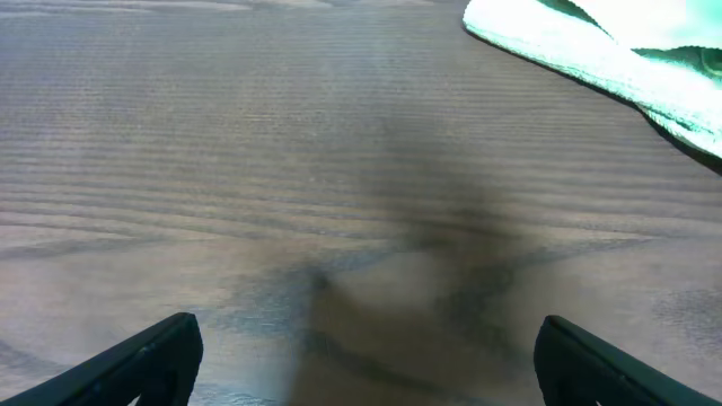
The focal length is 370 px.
* **the cloth @ 597,56 left/right from fingers:** Right 15 cm.
* **the cloth @ 597,56 depth along approach from the jaw tips:** 17 cm.
* **tool-frame up/down offset to the cloth @ 597,56:** Up 6 cm.
